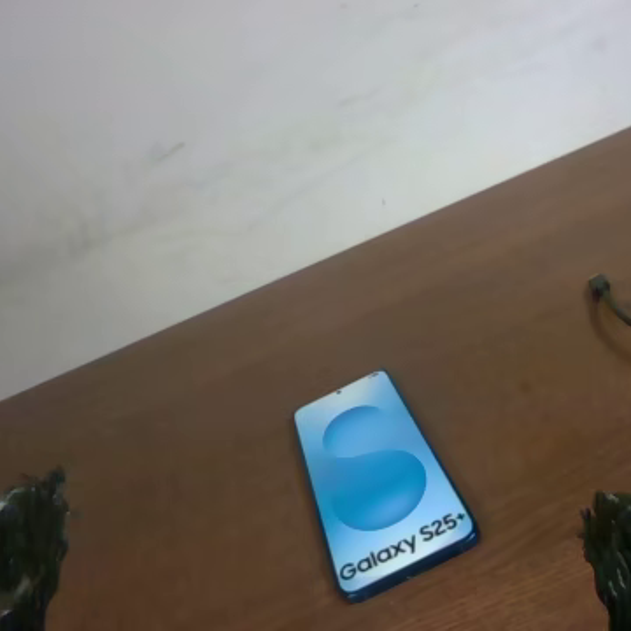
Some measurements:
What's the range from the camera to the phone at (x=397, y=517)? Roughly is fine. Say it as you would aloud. thirty centimetres
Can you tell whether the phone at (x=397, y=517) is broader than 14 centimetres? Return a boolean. false
